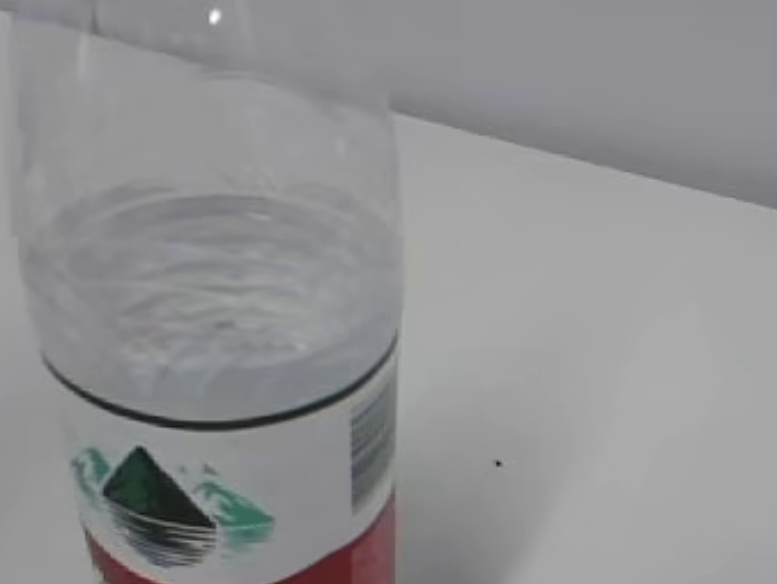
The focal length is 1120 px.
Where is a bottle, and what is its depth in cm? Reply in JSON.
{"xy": [219, 403], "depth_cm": 17.6}
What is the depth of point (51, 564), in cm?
32.1
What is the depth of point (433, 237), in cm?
46.8
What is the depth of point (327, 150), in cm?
51.5
